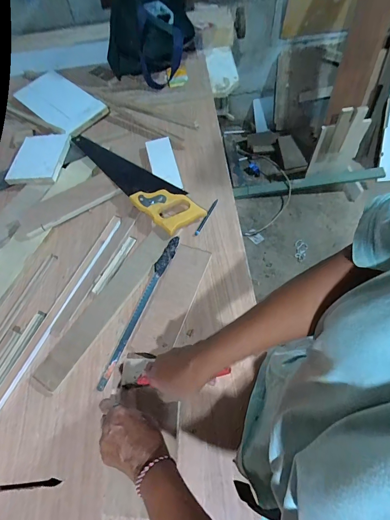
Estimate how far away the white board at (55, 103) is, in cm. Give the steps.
Edge pixels: (13, 94), (108, 110)
Actual size across the view ≈ 27.1 cm
Size in pixels = sqrt((108 - 13)^2 + (110 - 94)^2) = 96 px
Focal length ≈ 300 px
Distance from the camera = focal length * actual size / size in pixels = 300 * 27.1 / 96 = 84.7 cm
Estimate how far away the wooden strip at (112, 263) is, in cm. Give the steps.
Edge pixels: (134, 237), (93, 293)
Actual size across the view ≈ 14.0 cm
Size in pixels = sqrt((134 - 93)^2 + (293 - 237)^2) = 69 px
Distance from the camera = focal length * actual size / size in pixels = 300 * 14.0 / 69 = 60.9 cm
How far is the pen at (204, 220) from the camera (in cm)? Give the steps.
Edge pixels: (217, 199), (195, 236)
Actual size across the view ≈ 9.4 cm
Size in pixels = sqrt((217 - 195)^2 + (236 - 199)^2) = 43 px
Distance from the camera = focal length * actual size / size in pixels = 300 * 9.4 / 43 = 65.6 cm
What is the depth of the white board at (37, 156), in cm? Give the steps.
Edge pixels: (5, 180), (70, 137)
Actual size across the view ≈ 19.4 cm
Size in pixels = sqrt((70 - 5)^2 + (180 - 137)^2) = 78 px
Distance from the camera = focal length * actual size / size in pixels = 300 * 19.4 / 78 = 74.6 cm
